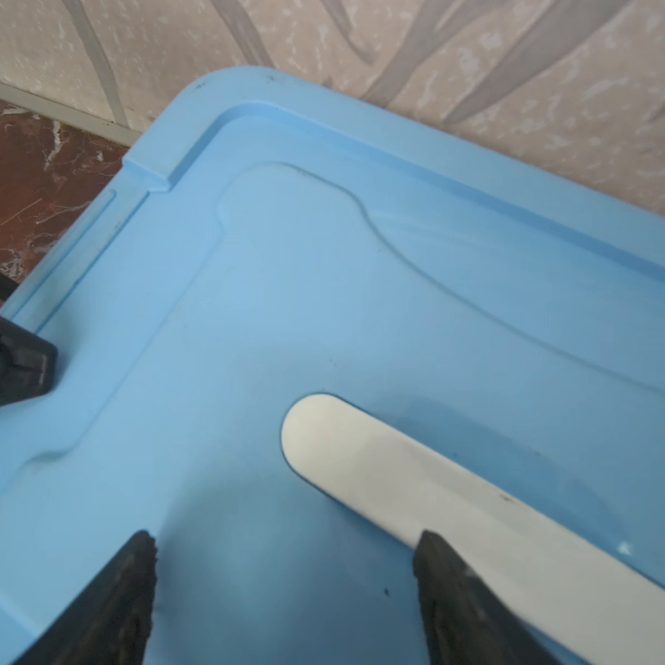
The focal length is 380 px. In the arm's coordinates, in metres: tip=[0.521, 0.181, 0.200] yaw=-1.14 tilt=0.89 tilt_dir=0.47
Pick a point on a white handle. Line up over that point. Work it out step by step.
White handle: pixel (454, 505)
Spot straight below the gripper: (278, 546)
Gap right in the picture: about 0.047 m
Gap up in the picture: about 0.009 m
Picture right, in the arm's axes = (cos(yaw), sin(yaw)) = (cos(-1.14), sin(-1.14)) = (0.418, -0.909)
Picture up, in the arm's axes = (-sin(yaw), cos(yaw)) = (0.909, 0.418)
Move = gap right * picture right + gap up * picture up = 0.047 * (0.418, -0.909) + 0.009 * (0.909, 0.418) = (0.028, -0.039) m
Goal = tip + move = (0.521, 0.181) + (0.028, -0.039) = (0.549, 0.142) m
Distance to move = sqrt(0.028^2 + (-0.039)^2) = 0.048 m
Lined up before the move (within 0.02 m)? 0.048 >= 0.02, so no
